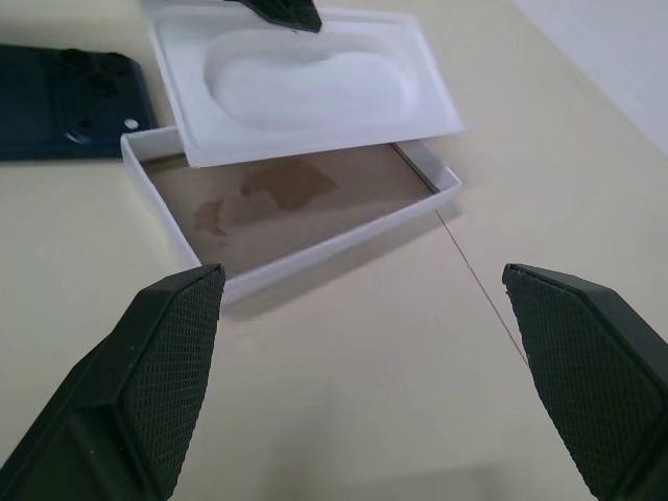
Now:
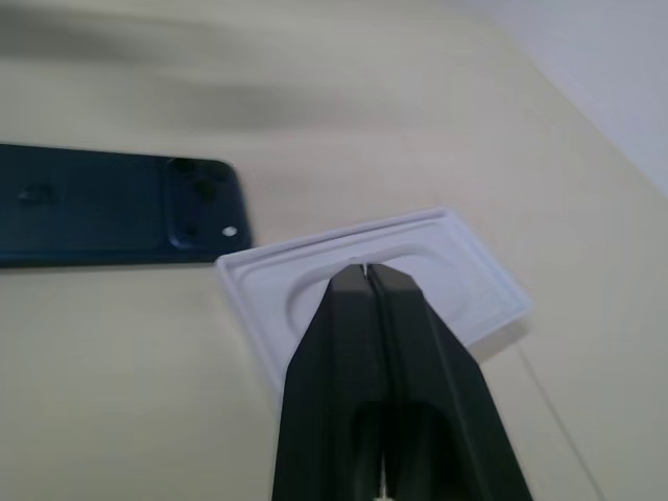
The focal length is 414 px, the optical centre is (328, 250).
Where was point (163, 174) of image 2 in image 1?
[51, 68]
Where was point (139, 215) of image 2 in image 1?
[24, 110]
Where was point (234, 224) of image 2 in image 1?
[136, 117]
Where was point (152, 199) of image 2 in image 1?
[40, 94]
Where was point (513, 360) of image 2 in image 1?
[441, 237]
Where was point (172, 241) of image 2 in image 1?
[66, 135]
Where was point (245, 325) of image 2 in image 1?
[152, 213]
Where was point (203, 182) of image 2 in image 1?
[99, 75]
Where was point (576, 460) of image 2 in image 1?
[501, 322]
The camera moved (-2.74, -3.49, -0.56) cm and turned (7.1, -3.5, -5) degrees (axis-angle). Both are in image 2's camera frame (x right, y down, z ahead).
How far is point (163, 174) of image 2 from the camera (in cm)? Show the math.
In image 1: (51, 68)
Lens distortion: small
Without the rotation = (51, 68) rotated by (-7.1, 3.5, 5) degrees = (111, 111)
Disparity in y = 111 - 174 = -63 px
Pixels from centre = 111 - 250 = -139 px
Depth = (focal length · move down - pixels from centre · move ahead) / disparity = (414 · (-3.49) - (-139) · (-0.56)) / (-63) = (-1444.86 - 77.84) / (-63) = -1522.7 / (-63) = 24.2 cm
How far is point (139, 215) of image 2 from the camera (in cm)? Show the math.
In image 1: (24, 110)
Lens distortion: small
Without the rotation = (24, 110) rotated by (-7.1, 3.5, 5) degrees = (81, 147)
Disparity in y = 147 - 215 = -68 px
Pixels from centre = 147 - 250 = -103 px
Depth = (focal length · move down - pixels from centre · move ahead) / disparity = (414 · (-3.49) - (-103) · (-0.56)) / (-68) = (-1444.86 - 57.68) / (-68) = -1502.54 / (-68) = 22.1 cm
